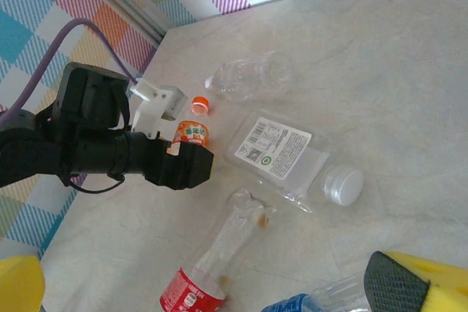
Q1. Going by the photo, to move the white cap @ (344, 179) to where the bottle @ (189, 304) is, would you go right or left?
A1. left

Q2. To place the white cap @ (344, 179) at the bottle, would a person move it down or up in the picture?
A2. down

